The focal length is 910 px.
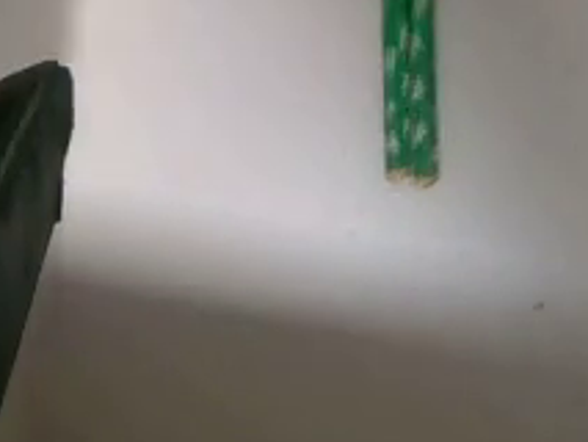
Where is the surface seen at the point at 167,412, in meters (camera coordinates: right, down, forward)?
(-0.039, 0.059, 0.293)

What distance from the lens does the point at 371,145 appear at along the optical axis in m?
0.258

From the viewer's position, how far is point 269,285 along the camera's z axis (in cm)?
27.6

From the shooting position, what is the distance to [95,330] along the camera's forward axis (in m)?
0.289

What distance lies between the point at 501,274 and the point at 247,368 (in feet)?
0.271

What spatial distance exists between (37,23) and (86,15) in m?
0.021

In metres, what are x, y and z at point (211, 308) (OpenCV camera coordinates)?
(-0.025, 0.026, 0.281)

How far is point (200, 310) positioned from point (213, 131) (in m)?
0.056

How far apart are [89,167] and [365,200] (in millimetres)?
83

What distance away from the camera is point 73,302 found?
28.8 centimetres

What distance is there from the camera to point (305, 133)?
260mm

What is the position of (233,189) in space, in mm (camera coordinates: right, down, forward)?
(-18, -10, 269)

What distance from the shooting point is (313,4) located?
0.248 metres

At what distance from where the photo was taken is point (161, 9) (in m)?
0.255

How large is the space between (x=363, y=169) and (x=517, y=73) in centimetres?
5.2

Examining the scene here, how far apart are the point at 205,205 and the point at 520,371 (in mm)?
105

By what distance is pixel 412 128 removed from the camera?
254mm

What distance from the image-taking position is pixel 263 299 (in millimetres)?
277
